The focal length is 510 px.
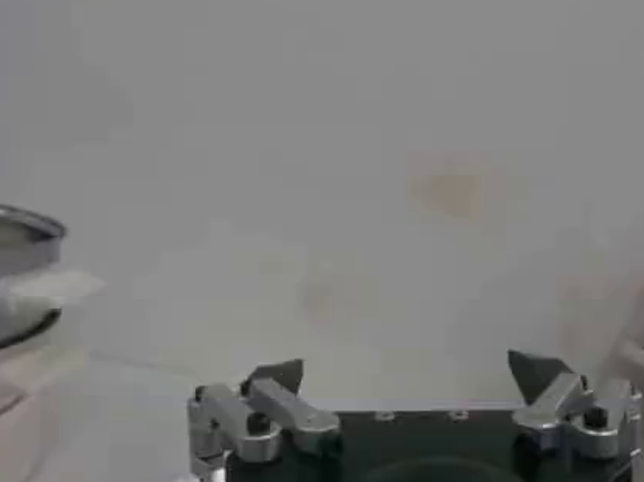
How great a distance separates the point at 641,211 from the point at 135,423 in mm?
690

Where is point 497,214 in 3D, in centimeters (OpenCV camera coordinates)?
(23.7, -3.6, 66.1)

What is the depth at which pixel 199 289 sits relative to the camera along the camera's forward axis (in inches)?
27.69

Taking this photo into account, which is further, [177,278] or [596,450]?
[177,278]

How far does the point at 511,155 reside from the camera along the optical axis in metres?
0.648

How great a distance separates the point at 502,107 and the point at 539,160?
8.6 cm

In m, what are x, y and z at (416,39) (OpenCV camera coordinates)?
(0.122, -0.258, 0.639)

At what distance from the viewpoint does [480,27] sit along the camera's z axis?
630 millimetres

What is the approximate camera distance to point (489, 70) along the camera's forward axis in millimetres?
635

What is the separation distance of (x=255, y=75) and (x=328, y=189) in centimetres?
17.1

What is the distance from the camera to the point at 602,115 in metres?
0.633

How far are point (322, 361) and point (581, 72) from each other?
52.2 cm

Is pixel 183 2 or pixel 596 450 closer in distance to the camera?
pixel 596 450

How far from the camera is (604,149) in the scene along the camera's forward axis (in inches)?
25.15

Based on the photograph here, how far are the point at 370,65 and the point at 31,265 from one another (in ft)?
1.458

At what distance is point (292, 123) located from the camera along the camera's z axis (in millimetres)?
663

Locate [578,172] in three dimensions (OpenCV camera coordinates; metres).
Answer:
(0.345, -0.092, 0.645)

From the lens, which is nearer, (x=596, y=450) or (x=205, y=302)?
(x=596, y=450)

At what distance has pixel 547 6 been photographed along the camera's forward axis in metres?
0.620

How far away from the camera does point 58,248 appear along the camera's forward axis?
43.8 centimetres

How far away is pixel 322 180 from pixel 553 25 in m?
0.362
